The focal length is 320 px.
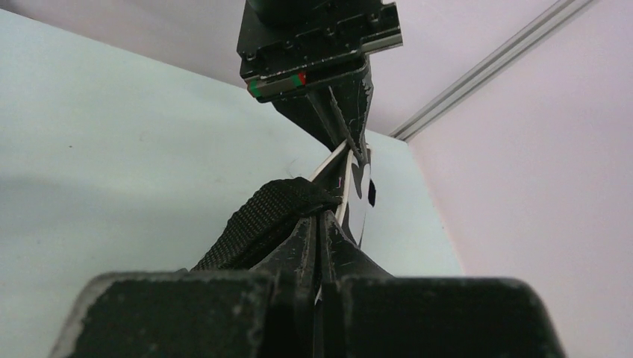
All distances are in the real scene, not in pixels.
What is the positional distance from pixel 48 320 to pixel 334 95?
0.843ft

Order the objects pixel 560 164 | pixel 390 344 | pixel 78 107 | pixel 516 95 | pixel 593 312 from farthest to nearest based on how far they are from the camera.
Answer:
pixel 516 95
pixel 560 164
pixel 593 312
pixel 78 107
pixel 390 344

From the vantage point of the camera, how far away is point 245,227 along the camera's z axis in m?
0.128

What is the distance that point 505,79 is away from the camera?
61.0 cm

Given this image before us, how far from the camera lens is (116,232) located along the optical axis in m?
0.284

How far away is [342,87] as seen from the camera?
15.8 cm

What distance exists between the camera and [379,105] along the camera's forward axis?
670mm

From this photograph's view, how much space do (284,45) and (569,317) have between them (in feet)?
1.955

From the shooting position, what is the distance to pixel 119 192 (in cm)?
30.2

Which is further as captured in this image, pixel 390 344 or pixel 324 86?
pixel 324 86

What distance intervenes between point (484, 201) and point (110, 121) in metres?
0.612

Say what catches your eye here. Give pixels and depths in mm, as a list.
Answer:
- strap (261, 216): 130 mm

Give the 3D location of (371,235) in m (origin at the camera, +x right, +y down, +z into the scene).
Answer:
(0.080, 0.086, 0.496)

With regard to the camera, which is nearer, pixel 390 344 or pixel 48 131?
pixel 390 344

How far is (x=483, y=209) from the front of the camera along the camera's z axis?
612 mm

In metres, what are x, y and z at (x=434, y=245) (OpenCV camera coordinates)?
(0.211, 0.122, 0.591)

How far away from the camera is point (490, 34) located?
56.3 centimetres

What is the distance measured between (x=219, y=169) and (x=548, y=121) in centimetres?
54.6
